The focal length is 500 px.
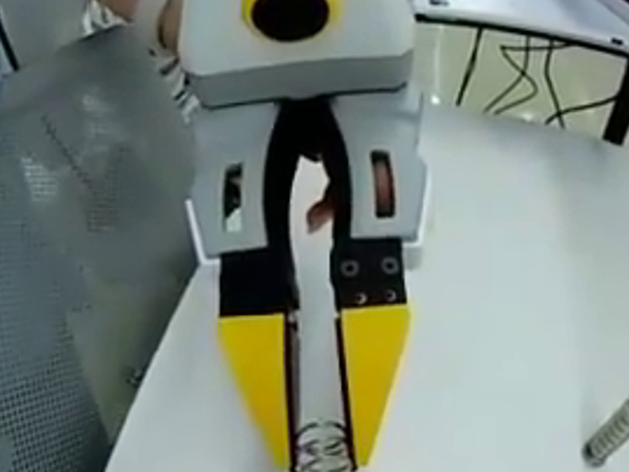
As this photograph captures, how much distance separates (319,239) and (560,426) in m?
0.210

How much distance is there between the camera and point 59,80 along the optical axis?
280mm

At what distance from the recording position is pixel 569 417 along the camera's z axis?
246 mm

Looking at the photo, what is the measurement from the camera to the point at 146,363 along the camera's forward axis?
1.024 feet

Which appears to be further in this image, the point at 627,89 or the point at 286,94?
the point at 627,89

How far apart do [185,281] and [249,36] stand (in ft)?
0.775

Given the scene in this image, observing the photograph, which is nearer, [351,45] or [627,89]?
[351,45]

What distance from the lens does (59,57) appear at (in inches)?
11.06

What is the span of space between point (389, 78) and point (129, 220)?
0.713 ft

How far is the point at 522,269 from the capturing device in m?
0.343

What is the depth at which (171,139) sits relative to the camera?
35.6 centimetres

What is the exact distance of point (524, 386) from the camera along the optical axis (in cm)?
26.4

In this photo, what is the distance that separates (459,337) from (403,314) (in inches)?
6.66

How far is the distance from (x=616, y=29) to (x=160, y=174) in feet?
1.507

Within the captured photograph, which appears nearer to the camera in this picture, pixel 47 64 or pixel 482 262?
pixel 47 64

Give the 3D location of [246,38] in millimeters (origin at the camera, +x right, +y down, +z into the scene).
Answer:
(-21, -64, 149)

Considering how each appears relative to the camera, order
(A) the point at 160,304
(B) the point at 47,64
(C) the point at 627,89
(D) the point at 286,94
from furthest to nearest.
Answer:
(C) the point at 627,89 > (A) the point at 160,304 > (B) the point at 47,64 > (D) the point at 286,94

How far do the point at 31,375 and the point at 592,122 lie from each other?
2489mm

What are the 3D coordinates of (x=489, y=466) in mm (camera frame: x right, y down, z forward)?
(92, 116, 225)

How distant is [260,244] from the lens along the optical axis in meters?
0.155

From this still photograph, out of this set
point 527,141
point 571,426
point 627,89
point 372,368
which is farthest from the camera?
point 627,89

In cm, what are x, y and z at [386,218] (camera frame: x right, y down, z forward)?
(2.3, -0.6, 15.6)

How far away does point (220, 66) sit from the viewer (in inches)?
6.25
